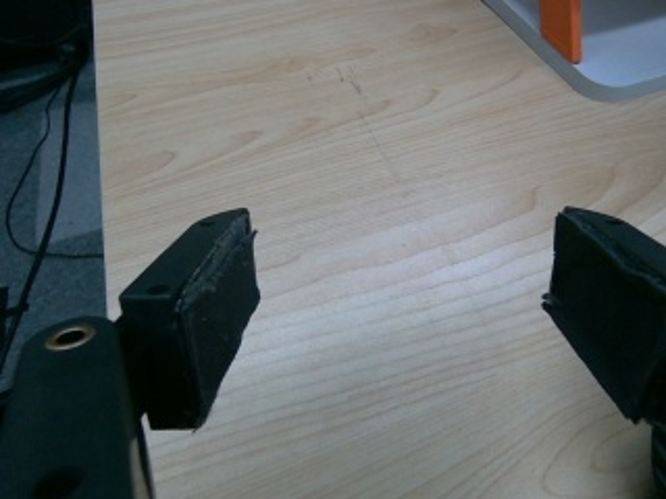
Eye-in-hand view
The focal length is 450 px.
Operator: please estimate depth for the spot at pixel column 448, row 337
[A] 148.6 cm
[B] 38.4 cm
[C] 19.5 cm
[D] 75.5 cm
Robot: [C] 19.5 cm
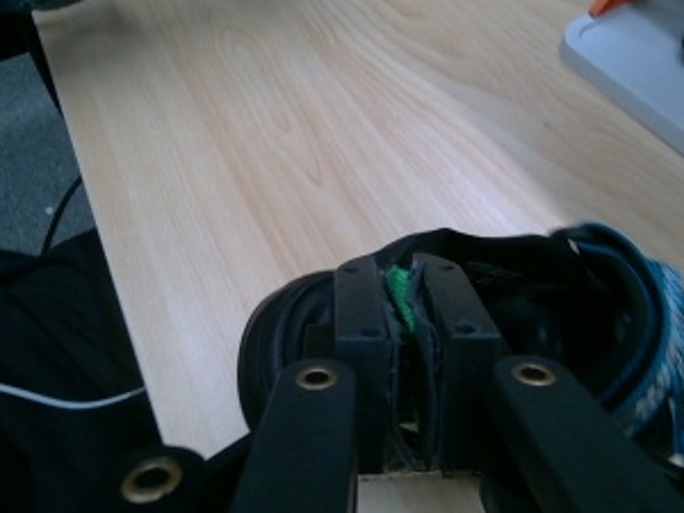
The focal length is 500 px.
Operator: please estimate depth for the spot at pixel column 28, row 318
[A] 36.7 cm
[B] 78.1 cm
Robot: [A] 36.7 cm
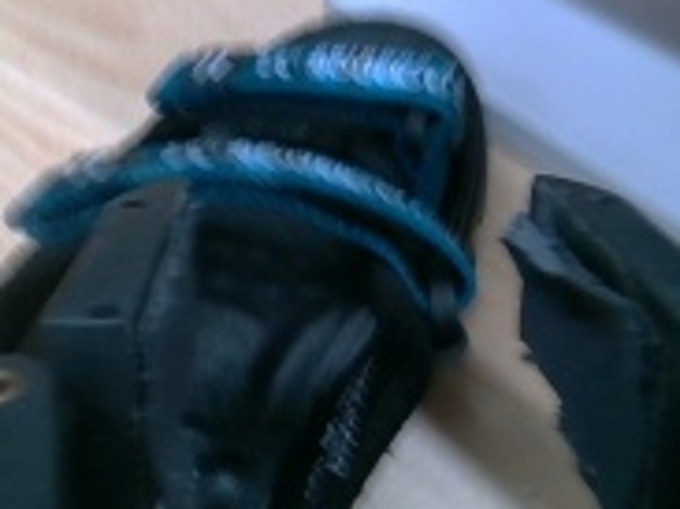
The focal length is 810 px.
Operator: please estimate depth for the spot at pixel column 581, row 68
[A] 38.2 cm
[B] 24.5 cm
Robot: [B] 24.5 cm
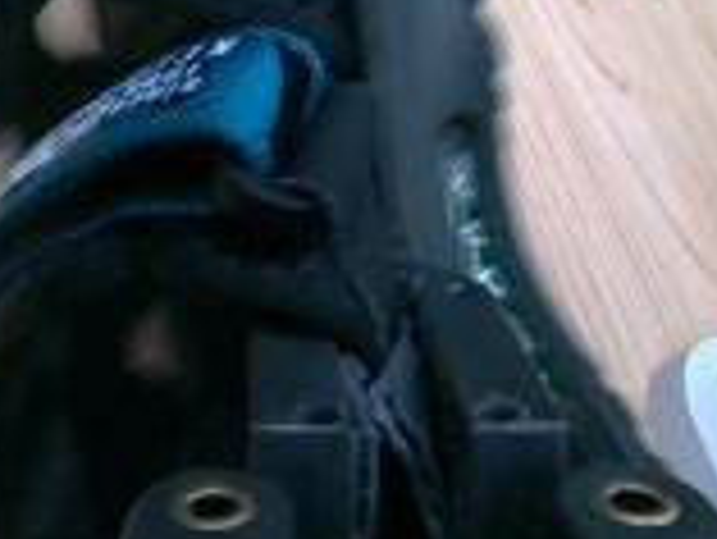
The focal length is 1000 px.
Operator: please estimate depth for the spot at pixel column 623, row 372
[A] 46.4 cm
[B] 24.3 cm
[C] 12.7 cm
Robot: [B] 24.3 cm
